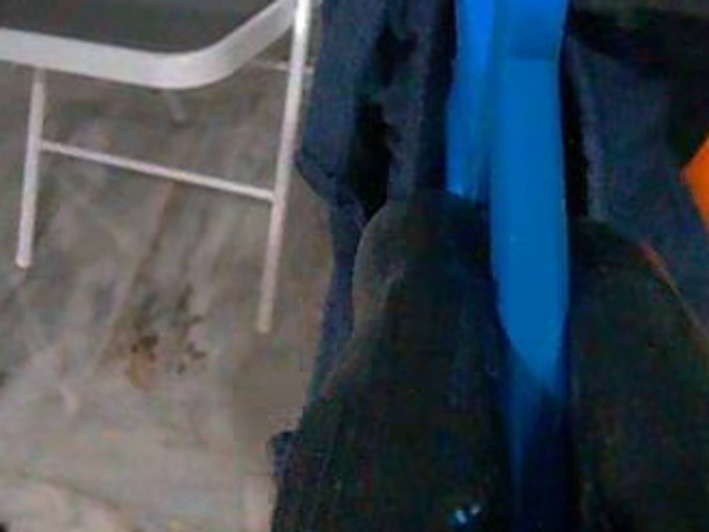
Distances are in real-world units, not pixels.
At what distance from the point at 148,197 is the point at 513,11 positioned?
4.446 feet

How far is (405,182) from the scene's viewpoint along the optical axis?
0.123 m

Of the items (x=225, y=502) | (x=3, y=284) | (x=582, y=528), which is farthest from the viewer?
(x=3, y=284)

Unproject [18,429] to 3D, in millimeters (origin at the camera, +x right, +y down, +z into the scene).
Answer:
(-387, 186, 1088)

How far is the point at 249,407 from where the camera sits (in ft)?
3.553

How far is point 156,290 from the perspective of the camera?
1.239 metres

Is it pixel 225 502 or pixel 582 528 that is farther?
pixel 225 502

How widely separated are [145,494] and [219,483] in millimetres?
79

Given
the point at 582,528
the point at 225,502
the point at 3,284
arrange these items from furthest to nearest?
the point at 3,284
the point at 225,502
the point at 582,528

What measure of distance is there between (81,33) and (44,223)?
1.476 ft

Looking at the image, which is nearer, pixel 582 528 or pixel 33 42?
pixel 582 528

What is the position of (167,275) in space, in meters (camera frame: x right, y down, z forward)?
(-0.255, 0.010, 1.258)

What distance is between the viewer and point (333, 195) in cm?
14.3

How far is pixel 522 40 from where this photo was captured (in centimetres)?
7.5

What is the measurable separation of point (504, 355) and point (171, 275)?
1.216 meters

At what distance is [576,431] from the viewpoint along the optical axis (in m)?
0.065

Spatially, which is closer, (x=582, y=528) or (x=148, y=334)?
(x=582, y=528)

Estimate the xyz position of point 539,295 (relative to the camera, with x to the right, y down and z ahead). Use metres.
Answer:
(0.015, 0.002, 0.070)

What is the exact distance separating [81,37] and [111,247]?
399 millimetres

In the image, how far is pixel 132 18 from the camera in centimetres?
101.0

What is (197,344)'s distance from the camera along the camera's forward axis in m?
1.160

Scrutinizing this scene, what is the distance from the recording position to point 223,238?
4.281 feet
